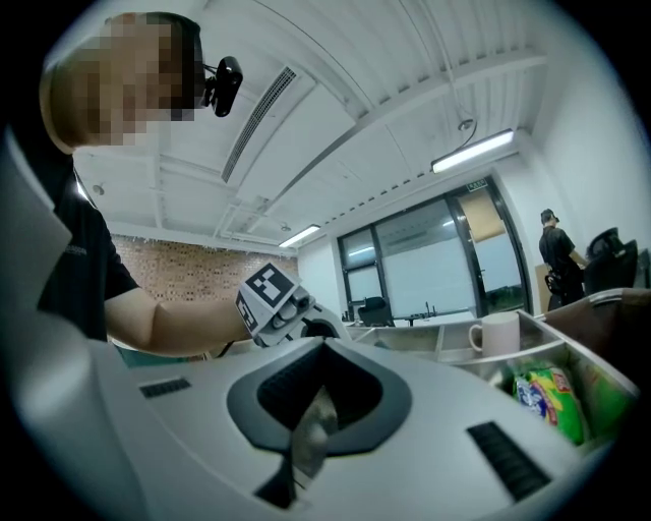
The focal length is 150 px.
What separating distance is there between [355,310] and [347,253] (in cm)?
136.9

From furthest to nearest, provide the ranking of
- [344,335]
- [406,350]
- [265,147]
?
1. [265,147]
2. [406,350]
3. [344,335]

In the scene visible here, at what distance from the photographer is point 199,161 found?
1.40m

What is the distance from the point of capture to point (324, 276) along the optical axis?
12.360 feet

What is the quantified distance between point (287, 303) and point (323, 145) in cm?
169.5

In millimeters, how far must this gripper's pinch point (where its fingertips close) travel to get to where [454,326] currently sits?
408

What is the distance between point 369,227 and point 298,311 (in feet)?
11.35

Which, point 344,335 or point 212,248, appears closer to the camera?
point 344,335

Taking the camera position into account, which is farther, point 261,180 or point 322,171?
point 322,171

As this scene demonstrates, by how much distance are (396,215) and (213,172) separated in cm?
335.9

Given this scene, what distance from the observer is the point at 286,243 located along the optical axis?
3.73m

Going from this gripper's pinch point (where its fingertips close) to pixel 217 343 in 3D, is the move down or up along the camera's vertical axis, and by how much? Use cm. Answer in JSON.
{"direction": "down", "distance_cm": 8.8}

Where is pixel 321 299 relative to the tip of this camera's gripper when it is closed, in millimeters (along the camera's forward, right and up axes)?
(3669, -97, -956)

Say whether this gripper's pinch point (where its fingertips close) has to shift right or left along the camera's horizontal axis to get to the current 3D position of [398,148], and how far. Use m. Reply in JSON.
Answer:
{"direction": "right", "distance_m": 1.015}

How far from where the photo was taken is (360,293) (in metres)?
3.39

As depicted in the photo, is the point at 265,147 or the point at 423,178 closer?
the point at 265,147

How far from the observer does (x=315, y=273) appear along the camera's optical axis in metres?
3.96

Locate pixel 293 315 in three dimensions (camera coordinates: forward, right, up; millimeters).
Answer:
(198, -44, -76)

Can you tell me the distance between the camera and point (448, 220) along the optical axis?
7.874 ft

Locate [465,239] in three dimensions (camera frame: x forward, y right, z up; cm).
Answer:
(215.0, 245.2, 35.0)

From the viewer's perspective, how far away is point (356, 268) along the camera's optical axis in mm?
3506

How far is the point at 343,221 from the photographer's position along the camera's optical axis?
341.8 centimetres

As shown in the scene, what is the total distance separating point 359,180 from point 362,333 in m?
2.51

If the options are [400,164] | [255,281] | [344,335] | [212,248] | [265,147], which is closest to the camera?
[255,281]

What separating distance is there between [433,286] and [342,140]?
9.141ft

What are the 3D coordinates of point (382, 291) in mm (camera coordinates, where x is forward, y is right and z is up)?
(3034, 1176, -664)

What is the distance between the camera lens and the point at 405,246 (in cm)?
291.7
